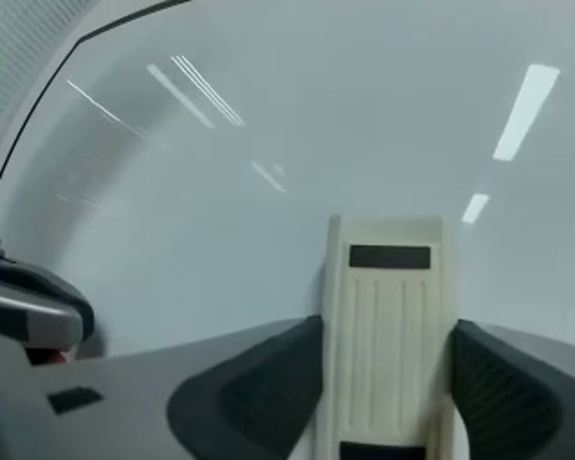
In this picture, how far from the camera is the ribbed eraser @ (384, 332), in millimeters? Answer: 94 millimeters.
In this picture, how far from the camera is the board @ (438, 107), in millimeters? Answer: 138 millimeters.
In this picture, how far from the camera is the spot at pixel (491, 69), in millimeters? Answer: 126 millimeters.
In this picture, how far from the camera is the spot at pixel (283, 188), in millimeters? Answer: 172 millimeters.
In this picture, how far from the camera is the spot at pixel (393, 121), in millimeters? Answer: 150 millimeters.
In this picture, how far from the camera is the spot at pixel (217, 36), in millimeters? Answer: 262 millimeters.
